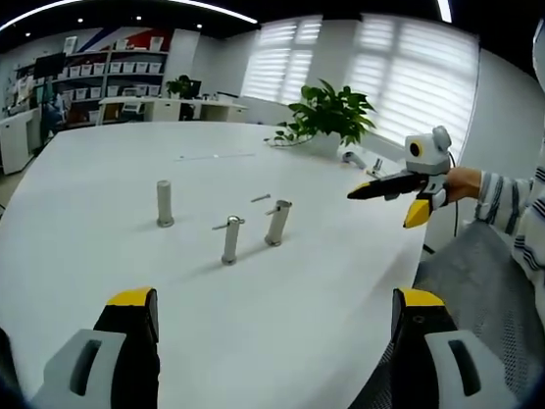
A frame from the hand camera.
How far does the camera sit from the spot at pixel (100, 142) (centimeters)? No need to be exact. Digits only. 49
i need the depth for the spot at pixel (358, 249)
Report lengths in centimeters. No need to be exact. Digits only. 34
Is it the case that the spot at pixel (258, 365) lies farther from the camera than the spot at pixel (316, 251)? True or false? false
In the actual world, the spot at pixel (100, 142) is how far from the spot at pixel (316, 251) (centimeters)? No need to be exact. Digits only. 72
Need the camera-distance difference: the spot at pixel (427, 85) minus the spot at pixel (288, 220). Report lengths in centimeters. No need to be exact. Digits only. 124
